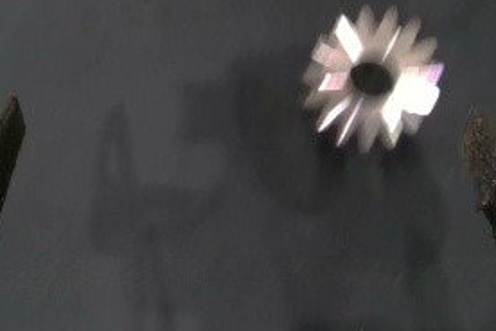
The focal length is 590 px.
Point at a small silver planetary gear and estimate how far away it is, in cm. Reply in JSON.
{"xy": [371, 76], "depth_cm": 20.4}
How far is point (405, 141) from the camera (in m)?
0.210
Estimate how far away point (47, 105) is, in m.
0.225
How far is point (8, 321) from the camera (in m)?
0.237
